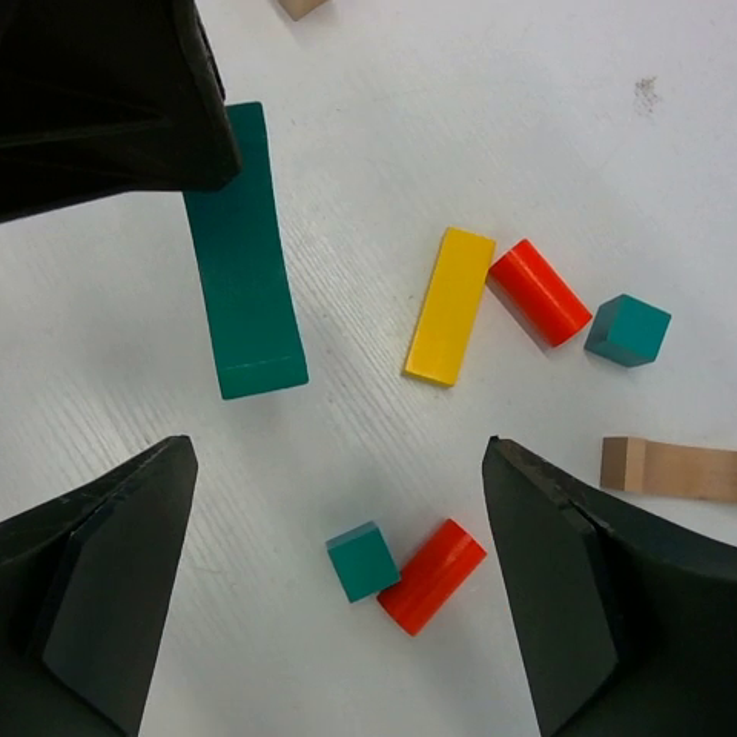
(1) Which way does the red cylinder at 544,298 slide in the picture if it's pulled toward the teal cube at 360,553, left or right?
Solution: left
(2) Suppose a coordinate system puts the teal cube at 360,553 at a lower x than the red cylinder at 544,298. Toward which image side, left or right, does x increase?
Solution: right
